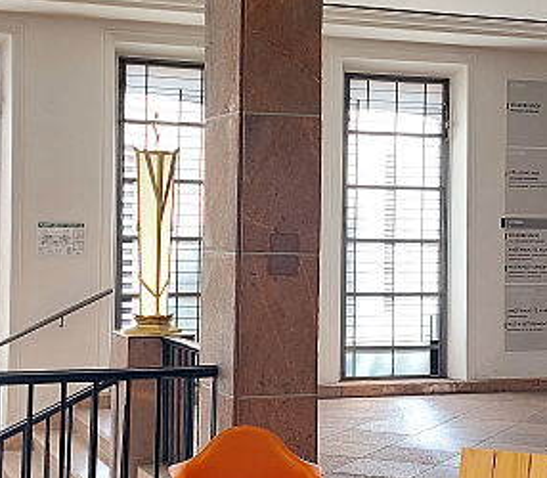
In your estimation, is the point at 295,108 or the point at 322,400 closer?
the point at 295,108

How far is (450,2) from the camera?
959 centimetres

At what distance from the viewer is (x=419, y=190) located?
10969 mm

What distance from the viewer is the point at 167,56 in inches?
398

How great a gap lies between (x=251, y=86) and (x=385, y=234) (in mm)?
5985

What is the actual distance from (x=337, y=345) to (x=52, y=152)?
281 cm

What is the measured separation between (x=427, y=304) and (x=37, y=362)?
3.47 meters

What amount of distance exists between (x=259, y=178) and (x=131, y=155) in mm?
5129

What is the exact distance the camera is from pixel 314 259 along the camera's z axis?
5077mm

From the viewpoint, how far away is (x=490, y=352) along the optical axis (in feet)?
35.5

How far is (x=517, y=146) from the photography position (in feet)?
35.7

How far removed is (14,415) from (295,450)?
484 centimetres

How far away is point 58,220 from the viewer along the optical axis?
375 inches

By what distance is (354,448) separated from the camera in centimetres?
785

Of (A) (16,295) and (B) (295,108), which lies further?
(A) (16,295)

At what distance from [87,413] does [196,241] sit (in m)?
1.83

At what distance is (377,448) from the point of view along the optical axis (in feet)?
25.8

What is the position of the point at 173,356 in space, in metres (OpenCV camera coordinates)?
(-0.51, 0.60, 6.50)

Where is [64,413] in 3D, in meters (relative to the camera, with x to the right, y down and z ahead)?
(-0.85, 0.71, 5.16)

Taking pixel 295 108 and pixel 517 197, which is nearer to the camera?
pixel 295 108

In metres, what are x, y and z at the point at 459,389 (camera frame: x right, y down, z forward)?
(1.58, 1.27, 10.68)
